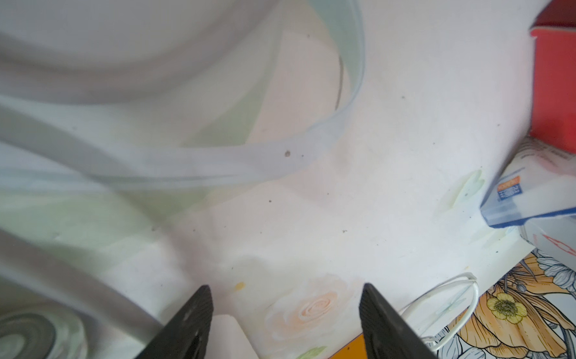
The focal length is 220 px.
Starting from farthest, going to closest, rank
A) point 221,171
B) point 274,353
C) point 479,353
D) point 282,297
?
1. point 479,353
2. point 274,353
3. point 282,297
4. point 221,171

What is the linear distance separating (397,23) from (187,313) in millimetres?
126

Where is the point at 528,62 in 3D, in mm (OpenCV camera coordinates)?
(142, -65, 127)

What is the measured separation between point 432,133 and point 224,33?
0.121 meters

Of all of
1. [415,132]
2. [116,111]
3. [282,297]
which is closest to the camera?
[116,111]

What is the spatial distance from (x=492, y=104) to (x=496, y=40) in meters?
0.041

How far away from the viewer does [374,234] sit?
15.9 cm

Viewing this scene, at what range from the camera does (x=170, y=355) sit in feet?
0.209

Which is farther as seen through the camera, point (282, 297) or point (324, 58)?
point (282, 297)

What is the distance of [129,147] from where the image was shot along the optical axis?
67mm

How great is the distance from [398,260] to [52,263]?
0.744 ft

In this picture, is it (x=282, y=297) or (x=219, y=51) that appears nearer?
(x=219, y=51)

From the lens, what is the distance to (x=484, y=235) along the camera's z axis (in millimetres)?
274

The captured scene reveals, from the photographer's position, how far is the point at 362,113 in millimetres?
97

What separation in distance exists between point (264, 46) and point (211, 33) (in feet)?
0.053

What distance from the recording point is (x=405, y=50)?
8.9 centimetres

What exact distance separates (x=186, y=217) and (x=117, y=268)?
0.033 meters

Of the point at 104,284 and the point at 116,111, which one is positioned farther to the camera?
the point at 104,284

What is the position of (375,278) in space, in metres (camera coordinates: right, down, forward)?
(0.081, 0.085, 0.201)

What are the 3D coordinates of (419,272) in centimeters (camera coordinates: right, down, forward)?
(14.6, 9.7, 24.3)

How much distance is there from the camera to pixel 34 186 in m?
0.062

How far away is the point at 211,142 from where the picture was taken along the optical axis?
0.076 metres

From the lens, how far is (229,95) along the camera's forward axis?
71 millimetres
